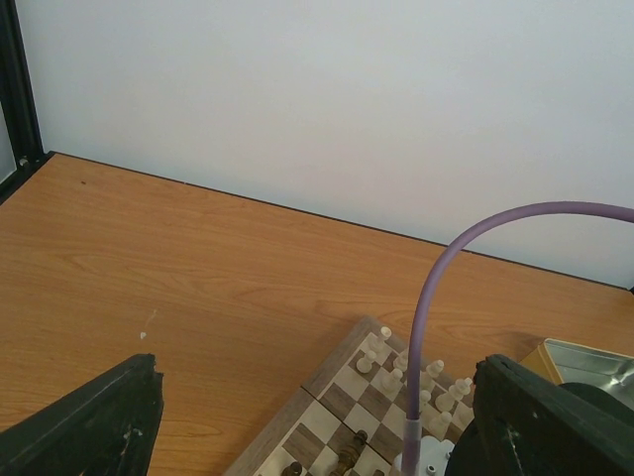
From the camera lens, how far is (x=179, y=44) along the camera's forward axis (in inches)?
20.09

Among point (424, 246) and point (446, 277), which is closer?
point (446, 277)

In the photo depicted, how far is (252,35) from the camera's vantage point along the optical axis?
19.80 inches

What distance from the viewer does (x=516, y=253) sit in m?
0.76

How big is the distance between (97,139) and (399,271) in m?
0.52

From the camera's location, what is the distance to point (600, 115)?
57.3 centimetres

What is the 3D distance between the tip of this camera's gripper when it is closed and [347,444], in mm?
315

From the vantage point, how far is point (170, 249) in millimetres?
516

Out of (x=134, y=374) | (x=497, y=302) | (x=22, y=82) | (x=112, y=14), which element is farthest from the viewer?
(x=497, y=302)

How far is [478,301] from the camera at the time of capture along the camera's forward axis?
0.62 meters

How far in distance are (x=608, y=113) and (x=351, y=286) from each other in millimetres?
463

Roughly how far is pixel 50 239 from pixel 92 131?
0.21 meters

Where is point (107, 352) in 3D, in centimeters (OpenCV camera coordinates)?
(-20.9, 11.5, 38.9)

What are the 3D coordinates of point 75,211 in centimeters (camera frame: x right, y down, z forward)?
(-31.9, -3.7, 51.4)

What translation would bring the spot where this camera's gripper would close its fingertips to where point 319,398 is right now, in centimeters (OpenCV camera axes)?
(0.4, 12.7, 29.8)

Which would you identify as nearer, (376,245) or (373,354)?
(373,354)

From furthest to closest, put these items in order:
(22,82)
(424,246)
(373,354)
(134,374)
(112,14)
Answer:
(424,246) > (22,82) > (112,14) > (373,354) > (134,374)

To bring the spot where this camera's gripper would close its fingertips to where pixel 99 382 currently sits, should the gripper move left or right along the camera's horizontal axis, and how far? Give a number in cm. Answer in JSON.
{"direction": "left", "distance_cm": 4.3}

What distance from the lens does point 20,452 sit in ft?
0.17

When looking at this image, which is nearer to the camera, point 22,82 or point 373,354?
point 373,354

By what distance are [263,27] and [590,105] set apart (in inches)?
19.06

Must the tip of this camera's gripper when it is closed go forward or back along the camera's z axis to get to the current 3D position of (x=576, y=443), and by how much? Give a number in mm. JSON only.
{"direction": "back", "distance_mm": 36}

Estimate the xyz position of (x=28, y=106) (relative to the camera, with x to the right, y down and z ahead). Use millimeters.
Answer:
(-416, -193, 557)

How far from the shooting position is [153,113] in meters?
0.57

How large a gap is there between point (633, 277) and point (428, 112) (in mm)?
619

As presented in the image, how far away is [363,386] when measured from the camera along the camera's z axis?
1.373ft

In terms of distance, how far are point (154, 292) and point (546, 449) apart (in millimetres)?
455
